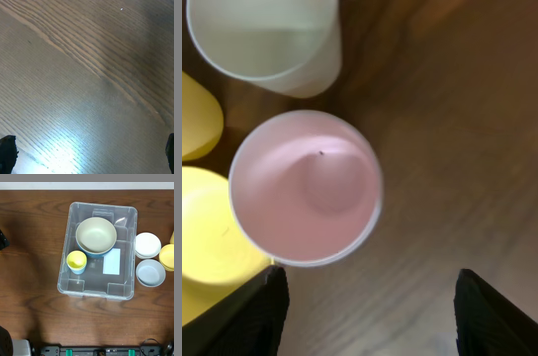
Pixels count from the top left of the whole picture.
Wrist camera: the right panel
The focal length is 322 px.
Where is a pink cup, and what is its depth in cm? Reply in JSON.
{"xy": [305, 188], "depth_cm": 23.7}
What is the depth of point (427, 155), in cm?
23.4
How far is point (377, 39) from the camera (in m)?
0.24
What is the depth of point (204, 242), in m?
0.25
